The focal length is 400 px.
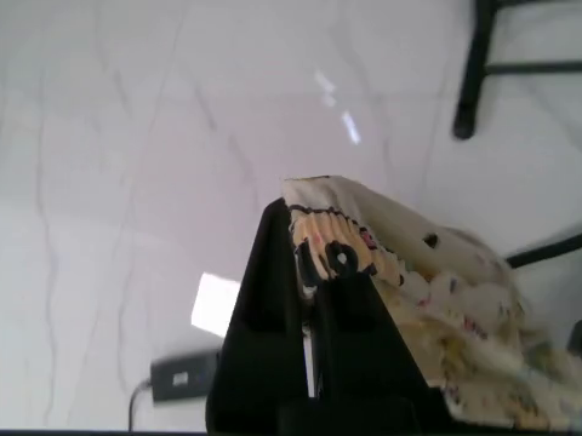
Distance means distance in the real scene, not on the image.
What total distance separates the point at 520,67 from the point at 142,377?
3.583 ft

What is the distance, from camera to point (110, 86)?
4.174 feet

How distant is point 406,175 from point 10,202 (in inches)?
55.18

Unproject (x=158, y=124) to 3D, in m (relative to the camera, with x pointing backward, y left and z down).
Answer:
(-1.144, 0.396, -0.278)

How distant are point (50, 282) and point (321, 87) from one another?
40.33 inches

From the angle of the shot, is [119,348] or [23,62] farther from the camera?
[23,62]

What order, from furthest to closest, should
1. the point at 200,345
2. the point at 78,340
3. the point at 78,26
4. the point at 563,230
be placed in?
1. the point at 78,26
2. the point at 78,340
3. the point at 200,345
4. the point at 563,230

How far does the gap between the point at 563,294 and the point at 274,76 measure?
0.77 metres

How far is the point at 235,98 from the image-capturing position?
3.434 feet

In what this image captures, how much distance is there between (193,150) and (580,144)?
84.4 centimetres

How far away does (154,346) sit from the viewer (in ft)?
3.26

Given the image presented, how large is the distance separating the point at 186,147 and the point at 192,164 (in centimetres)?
5.9

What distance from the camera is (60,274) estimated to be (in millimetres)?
1193

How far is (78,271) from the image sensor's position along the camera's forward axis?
45.71 inches

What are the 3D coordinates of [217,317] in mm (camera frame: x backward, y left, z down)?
(-934, 178, 239)

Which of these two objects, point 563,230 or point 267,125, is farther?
point 267,125

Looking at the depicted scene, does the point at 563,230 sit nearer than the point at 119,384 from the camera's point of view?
Yes

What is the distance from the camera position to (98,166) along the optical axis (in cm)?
121.4

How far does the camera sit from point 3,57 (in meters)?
1.63

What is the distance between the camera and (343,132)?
90.0cm

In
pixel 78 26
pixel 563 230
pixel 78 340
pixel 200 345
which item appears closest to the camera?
pixel 563 230

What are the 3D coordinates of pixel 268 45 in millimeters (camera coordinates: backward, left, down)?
(-1042, 62, -456)

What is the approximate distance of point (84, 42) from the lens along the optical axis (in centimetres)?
138.5
